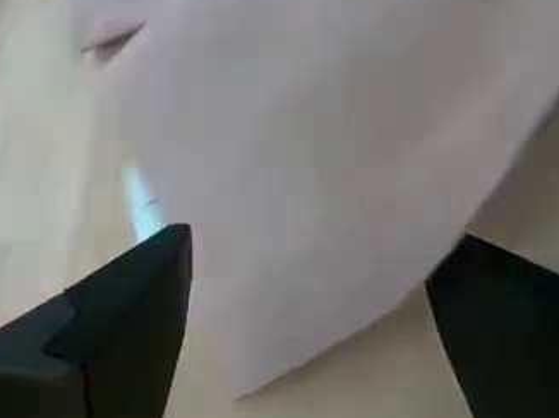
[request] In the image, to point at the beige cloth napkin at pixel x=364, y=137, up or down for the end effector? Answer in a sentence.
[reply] Aiming the end effector at the beige cloth napkin requires, in the camera image, a move up.
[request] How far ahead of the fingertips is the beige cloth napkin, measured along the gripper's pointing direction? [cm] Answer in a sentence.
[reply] Ignoring sideways offset, the beige cloth napkin is ahead of the fingertips along the tool axis by 2.9cm.
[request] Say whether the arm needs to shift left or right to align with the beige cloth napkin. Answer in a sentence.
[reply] From the hand's current position, the beige cloth napkin is to the right.
